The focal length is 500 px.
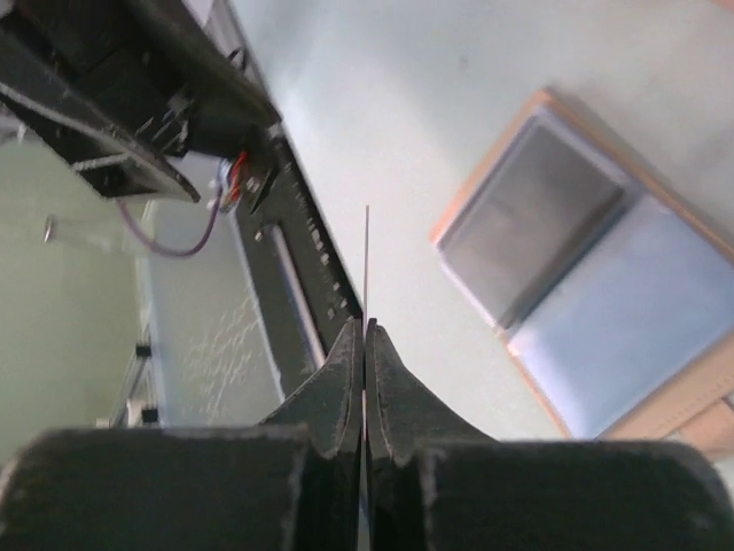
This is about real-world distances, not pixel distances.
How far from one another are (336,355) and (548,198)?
153 millimetres

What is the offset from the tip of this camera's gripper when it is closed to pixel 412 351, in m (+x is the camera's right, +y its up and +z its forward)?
(0.030, -0.032, 0.168)

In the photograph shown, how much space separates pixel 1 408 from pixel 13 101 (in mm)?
1634

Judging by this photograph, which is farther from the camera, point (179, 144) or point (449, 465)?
point (179, 144)

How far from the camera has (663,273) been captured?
0.189 metres

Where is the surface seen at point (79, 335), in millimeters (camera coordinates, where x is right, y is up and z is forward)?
(-836, -175, 1436)

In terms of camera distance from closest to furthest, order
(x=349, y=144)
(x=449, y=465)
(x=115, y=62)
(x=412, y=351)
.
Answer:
(x=449, y=465) → (x=115, y=62) → (x=412, y=351) → (x=349, y=144)

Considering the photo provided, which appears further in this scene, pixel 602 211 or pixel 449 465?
pixel 602 211

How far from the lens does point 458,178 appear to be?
0.976ft

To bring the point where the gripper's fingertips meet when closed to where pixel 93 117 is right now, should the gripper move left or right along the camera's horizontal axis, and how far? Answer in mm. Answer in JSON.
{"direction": "left", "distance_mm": 114}

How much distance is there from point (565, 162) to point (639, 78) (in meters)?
0.047

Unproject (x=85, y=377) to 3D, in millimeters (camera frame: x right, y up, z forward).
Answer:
(-886, -320, 1551)

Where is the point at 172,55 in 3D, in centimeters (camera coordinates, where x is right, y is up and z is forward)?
(-9.6, 10.9, 24.5)

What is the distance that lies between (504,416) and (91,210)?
2.726 ft

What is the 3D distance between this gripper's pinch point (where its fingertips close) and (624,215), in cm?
12.8

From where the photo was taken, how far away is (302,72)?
1.575 ft

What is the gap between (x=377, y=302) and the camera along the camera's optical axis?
1.150 feet

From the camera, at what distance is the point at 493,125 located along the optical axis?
0.278 m

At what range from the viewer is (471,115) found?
0.960 feet

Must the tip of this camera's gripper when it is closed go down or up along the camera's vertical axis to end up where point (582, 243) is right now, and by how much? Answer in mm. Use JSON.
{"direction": "up", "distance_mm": 31}

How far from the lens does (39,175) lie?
1.012 metres

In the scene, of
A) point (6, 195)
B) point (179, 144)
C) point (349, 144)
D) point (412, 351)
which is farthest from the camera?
point (6, 195)

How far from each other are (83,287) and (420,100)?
4.172 ft

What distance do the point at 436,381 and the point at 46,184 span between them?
1062 millimetres

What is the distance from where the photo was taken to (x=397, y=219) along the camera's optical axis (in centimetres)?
34.1

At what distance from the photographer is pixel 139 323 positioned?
3.105ft

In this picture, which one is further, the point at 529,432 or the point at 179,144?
the point at 179,144
